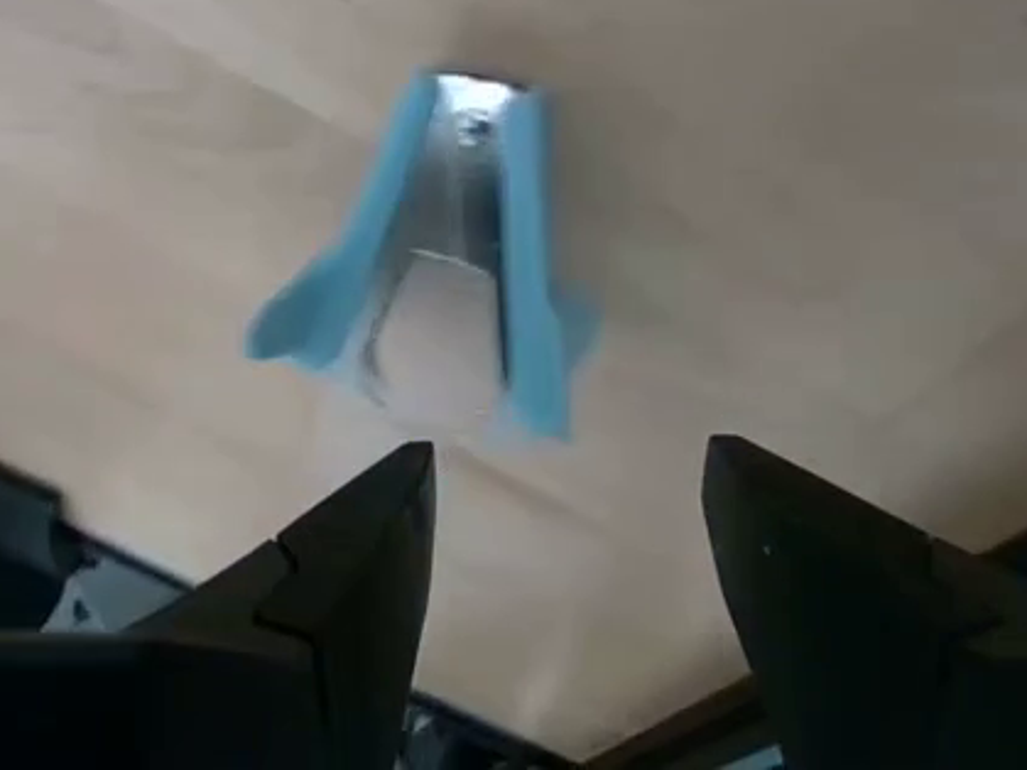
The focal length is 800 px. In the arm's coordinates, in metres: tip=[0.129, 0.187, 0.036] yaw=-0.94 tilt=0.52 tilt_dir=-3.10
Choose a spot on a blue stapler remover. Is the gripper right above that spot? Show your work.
Blue stapler remover: at (447, 219)
Spot straight below the gripper: (622, 286)
Gap right in the image ≈ -0.025 m
Gap up in the image ≈ 0.022 m
Image right, in the arm's axes = (cos(yaw), sin(yaw)) = (cos(-0.94), sin(-0.94)) = (0.590, -0.808)
Image up, in the arm's axes = (-sin(yaw), cos(yaw)) = (0.808, 0.590)
Move = gap right × image right + gap up × image up = -0.025 × (0.590, -0.808) + 0.022 × (0.808, 0.590) = (0.003, 0.033) m
New position = tip + move = (0.129, 0.187) + (0.003, 0.033) = (0.132, 0.220) m
Distance to move = √(0.003² + 0.033²) = 0.033 m
Lined up (within 0.02 m)? 0.033 ≥ 0.02, so no
